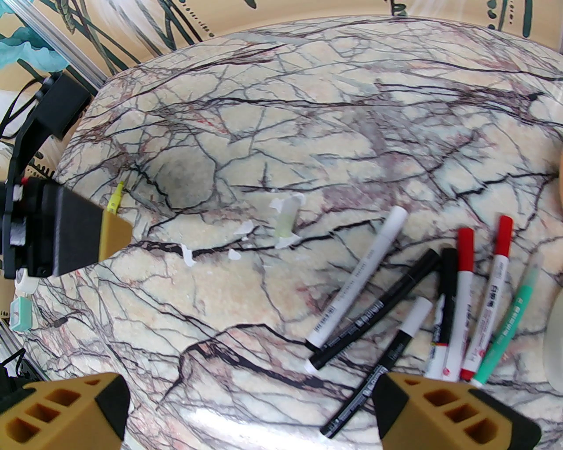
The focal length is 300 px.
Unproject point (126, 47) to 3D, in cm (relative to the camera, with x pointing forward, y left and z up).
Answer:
(58.3, 31.9, 45.4)

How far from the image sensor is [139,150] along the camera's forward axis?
0.437 metres

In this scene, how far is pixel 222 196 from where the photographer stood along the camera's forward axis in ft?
1.090

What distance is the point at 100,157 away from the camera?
48.7cm

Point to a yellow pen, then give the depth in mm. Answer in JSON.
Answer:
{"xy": [116, 202], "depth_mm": 397}

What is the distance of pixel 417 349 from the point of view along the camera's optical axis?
19.7cm

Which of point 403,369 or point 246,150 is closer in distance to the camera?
point 403,369

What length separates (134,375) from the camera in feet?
0.953

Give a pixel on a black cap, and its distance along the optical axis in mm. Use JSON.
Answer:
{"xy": [448, 260], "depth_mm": 202}

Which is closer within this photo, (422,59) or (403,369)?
(403,369)

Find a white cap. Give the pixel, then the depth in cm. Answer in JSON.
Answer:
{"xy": [394, 218], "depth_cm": 23.5}

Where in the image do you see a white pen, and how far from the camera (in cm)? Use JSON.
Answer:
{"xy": [352, 286], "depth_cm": 22.8}

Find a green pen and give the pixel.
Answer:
[509,324]

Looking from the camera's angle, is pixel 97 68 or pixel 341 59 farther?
pixel 97 68

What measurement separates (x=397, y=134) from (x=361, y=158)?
52 mm

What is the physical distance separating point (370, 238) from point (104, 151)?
0.476 m

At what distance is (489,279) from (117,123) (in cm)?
62.7

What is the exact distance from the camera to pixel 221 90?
1.361 feet

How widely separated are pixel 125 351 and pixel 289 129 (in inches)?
12.95

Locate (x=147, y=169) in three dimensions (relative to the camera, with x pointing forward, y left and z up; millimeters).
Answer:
(410, 156, 86)

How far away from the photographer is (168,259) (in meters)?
0.330

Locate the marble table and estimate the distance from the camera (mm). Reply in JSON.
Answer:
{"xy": [265, 132], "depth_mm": 345}

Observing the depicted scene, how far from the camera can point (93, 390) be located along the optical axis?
0.229 ft
